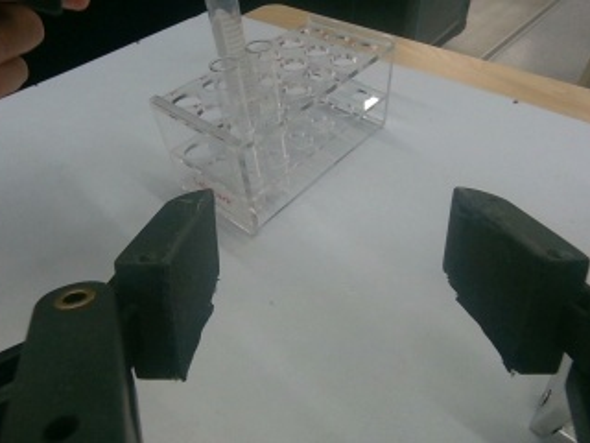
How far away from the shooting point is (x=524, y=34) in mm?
1995

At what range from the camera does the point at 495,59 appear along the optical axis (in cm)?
182.4

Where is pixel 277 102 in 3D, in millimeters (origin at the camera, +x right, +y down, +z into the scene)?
(-10, -71, 241)

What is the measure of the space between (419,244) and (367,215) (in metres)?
0.039

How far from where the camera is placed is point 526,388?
7.35 inches

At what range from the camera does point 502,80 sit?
41.4 centimetres

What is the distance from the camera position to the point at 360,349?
0.205 meters

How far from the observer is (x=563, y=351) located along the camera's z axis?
2.95 inches

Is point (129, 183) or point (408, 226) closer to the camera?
point (408, 226)

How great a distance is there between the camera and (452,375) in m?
0.193

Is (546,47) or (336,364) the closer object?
(336,364)

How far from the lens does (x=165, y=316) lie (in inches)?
2.87

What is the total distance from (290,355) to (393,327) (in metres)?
0.057

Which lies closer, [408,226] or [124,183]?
[408,226]

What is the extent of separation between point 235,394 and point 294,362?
0.106ft

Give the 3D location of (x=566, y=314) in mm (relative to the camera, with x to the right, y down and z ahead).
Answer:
(50, 17, 72)

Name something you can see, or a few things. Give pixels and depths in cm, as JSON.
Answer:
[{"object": "tube", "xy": [227, 47], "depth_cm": 21.0}]

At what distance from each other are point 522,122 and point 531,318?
308 mm
